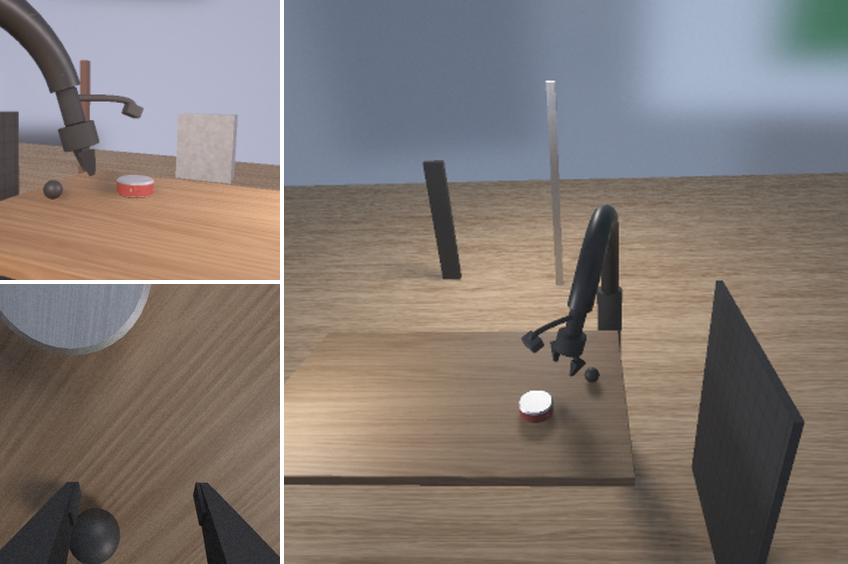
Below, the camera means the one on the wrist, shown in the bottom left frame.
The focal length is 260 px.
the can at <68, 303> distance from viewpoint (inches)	5
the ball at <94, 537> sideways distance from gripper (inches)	1 left
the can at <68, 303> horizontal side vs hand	left
